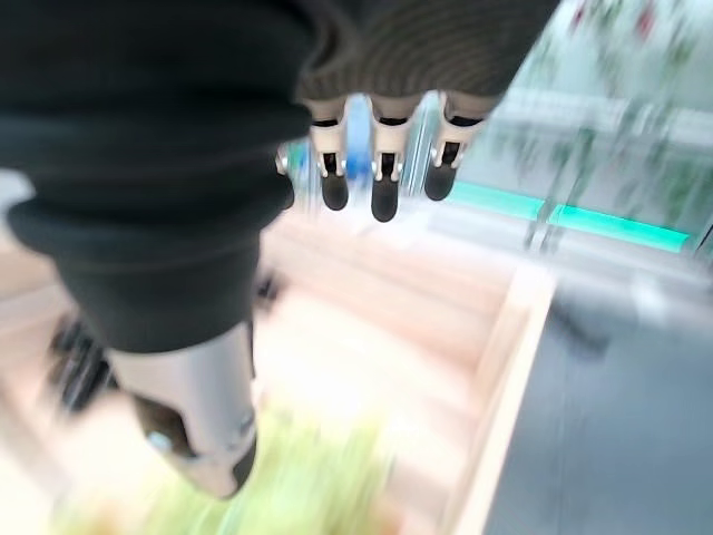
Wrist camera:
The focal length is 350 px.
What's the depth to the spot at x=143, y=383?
approx. 0.062m

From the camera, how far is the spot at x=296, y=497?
approx. 0.199m

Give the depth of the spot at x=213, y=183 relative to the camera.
approx. 0.048m

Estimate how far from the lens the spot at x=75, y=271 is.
approx. 0.049m

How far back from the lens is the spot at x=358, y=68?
approx. 0.072m

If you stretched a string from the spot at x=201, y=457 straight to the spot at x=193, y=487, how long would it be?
approx. 0.157m

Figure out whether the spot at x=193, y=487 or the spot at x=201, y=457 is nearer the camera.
the spot at x=201, y=457

